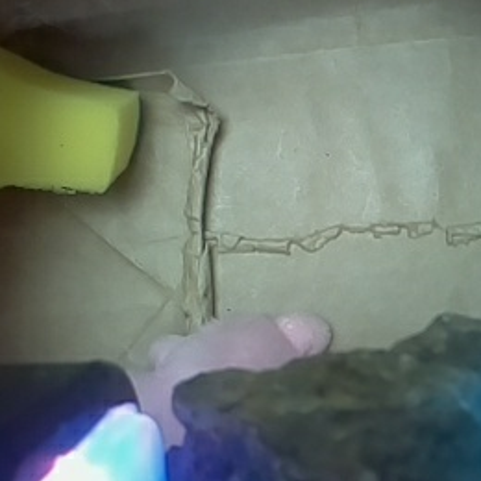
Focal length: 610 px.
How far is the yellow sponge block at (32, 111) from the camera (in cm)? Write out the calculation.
Actual size ~ 3.4 cm
Opposite edges: (30, 63), (36, 187)
Apparent size = sqrt((36 - 30)**2 + (187 - 63)**2) = 124 px
Distance from the camera = focal length * actual size / apparent size = 610 * 3.4 / 124 = 16.7 cm
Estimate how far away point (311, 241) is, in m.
0.19
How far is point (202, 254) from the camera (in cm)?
19.0
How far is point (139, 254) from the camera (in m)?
0.19
